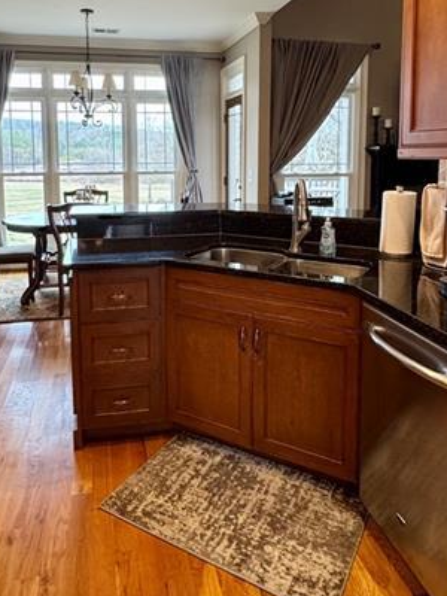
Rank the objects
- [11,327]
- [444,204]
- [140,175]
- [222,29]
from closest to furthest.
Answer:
[444,204]
[11,327]
[222,29]
[140,175]

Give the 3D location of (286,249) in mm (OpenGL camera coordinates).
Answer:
(336, 280, -2713)

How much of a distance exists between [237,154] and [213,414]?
398 centimetres

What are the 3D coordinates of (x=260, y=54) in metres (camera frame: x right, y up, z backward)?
(0.37, 2.47, -4.71)

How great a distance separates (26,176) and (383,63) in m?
4.44

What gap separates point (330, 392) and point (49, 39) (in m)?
5.33

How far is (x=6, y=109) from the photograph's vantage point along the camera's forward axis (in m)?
5.57

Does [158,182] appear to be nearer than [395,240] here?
No

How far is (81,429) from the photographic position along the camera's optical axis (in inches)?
101

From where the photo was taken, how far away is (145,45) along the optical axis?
18.7ft

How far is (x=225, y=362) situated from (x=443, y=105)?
4.62 feet

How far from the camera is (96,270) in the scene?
7.72 feet

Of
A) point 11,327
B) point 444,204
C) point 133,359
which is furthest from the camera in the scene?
point 11,327

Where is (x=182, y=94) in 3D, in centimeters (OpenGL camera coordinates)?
(-51, 256, -590)

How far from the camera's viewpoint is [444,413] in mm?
1543

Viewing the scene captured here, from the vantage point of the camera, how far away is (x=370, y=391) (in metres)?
1.98

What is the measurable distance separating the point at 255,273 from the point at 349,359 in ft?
1.66

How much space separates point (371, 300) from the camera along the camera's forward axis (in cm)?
189

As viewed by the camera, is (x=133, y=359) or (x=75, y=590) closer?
(x=75, y=590)

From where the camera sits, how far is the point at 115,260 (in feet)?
7.91

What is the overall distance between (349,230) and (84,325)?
4.64 feet

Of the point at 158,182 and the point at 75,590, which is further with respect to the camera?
the point at 158,182

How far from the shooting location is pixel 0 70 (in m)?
5.30
